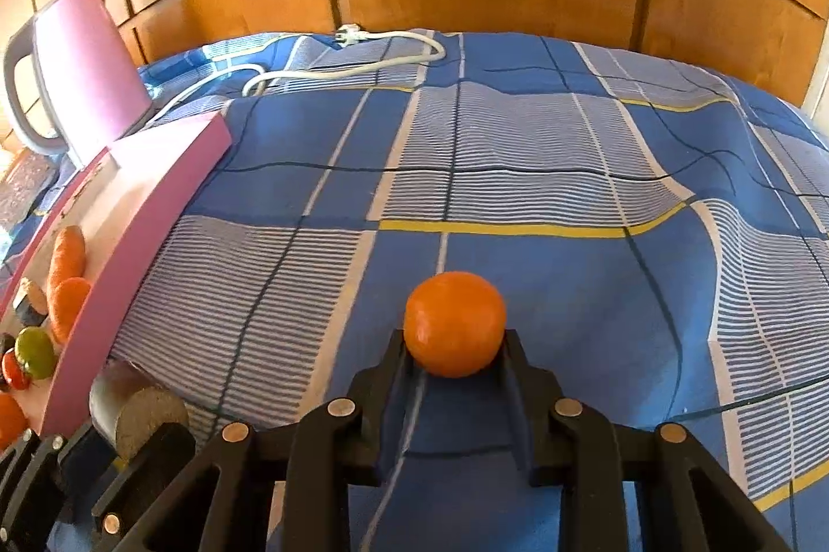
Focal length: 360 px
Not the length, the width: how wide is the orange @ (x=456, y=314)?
About 1.2 in
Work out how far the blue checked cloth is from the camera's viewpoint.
About 5.3 in
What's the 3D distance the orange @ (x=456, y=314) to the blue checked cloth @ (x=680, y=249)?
About 4.3 in
